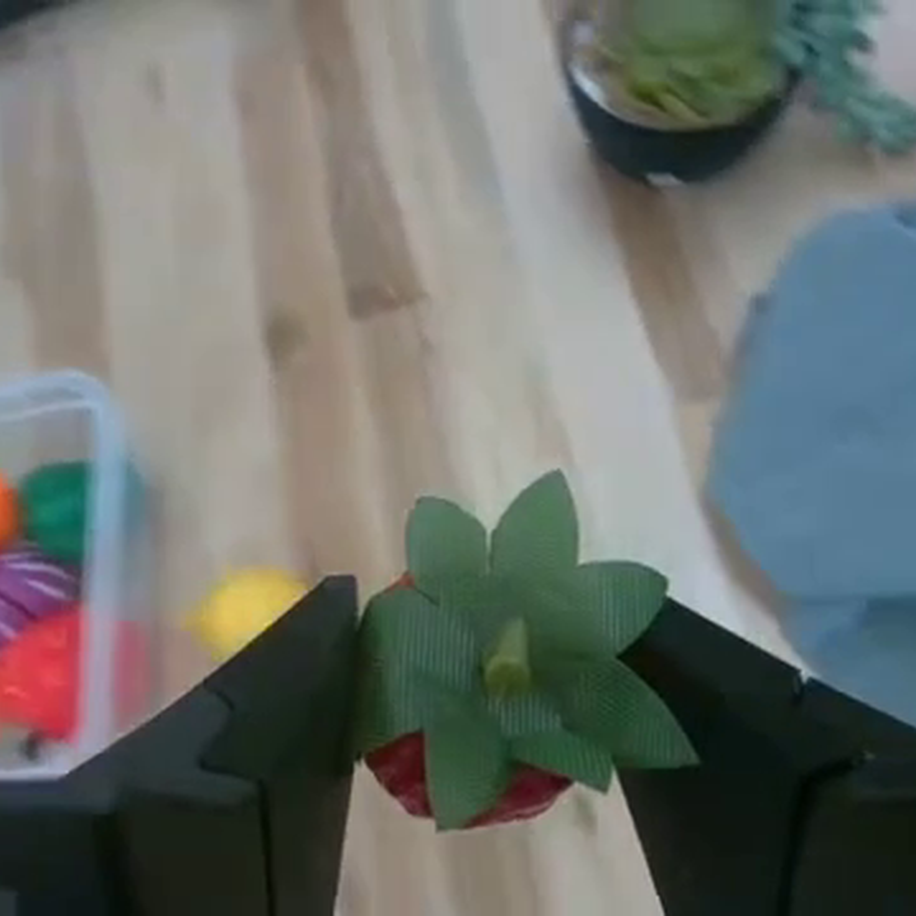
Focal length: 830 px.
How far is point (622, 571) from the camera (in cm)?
8.9
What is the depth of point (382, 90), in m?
0.443
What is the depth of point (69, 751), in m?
0.316
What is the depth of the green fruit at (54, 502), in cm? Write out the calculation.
True size ≈ 4.2 cm
Endpoints: (54, 464), (54, 558)
Size in pixels = 558 - 464 = 94 px
Depth = focal length × true size / size in pixels = 830 × 4.2 / 94 = 37.1 cm
